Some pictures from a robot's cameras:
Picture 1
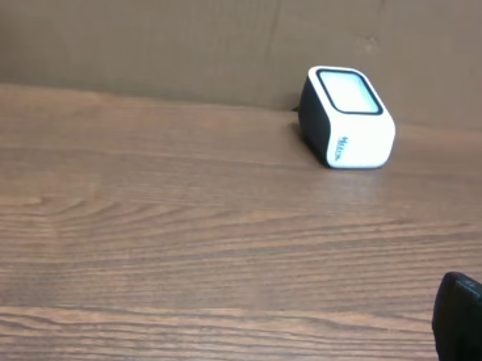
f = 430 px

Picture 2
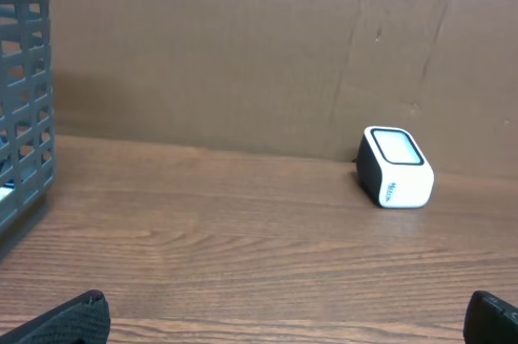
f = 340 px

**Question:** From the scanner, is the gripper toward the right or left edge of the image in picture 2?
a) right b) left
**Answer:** b) left

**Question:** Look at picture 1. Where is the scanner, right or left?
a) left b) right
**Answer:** b) right

